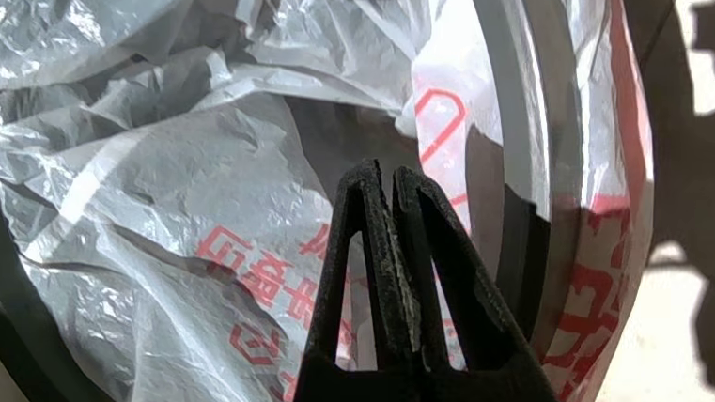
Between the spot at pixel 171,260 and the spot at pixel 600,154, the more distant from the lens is the spot at pixel 171,260.
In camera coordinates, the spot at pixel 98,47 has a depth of 0.250 m.
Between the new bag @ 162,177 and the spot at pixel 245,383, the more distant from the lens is the new bag @ 162,177.
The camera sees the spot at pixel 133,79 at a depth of 0.280 m.
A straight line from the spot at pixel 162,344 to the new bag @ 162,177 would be 0.074 m long.
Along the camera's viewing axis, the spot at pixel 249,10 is 0.299 m out.
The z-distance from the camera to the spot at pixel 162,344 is 0.247 m.
